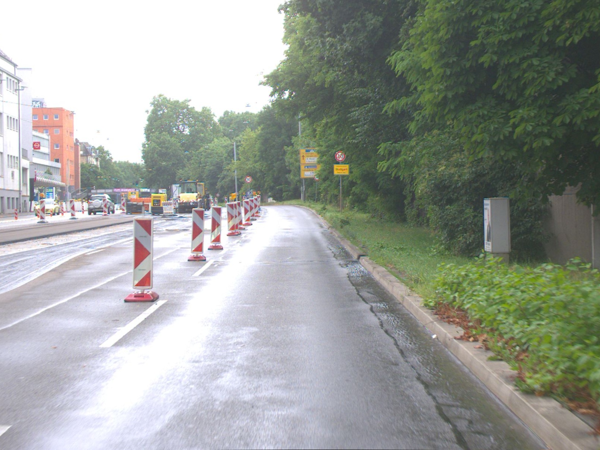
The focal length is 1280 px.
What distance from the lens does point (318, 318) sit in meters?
16.0

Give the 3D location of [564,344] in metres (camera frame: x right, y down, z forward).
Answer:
(1.96, 0.88, 9.50)

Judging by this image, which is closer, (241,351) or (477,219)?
(241,351)

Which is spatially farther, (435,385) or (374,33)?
(374,33)

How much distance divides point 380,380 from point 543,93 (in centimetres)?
1109

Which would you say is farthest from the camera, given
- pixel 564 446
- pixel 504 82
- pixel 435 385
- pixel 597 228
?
pixel 597 228

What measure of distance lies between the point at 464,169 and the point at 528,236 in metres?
1.96

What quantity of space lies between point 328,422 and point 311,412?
339 millimetres

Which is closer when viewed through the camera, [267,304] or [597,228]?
[267,304]

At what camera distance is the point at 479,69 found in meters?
22.3

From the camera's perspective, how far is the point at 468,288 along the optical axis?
1507 centimetres

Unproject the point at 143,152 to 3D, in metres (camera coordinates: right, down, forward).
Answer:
(-2.36, -1.08, 19.40)

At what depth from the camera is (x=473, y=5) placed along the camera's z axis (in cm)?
2152

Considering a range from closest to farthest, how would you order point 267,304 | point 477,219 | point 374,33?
point 267,304
point 477,219
point 374,33

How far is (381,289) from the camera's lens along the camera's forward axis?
20633mm

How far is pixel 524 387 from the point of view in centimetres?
916

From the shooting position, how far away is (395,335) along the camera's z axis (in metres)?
14.3

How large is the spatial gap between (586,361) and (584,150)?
551 inches

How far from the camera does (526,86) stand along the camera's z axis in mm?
20970

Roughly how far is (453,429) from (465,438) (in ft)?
1.00

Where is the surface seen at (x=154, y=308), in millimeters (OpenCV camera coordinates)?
(-1977, 1118, 17474)

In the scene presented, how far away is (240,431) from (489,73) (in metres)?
14.8

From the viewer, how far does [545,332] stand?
34.3ft
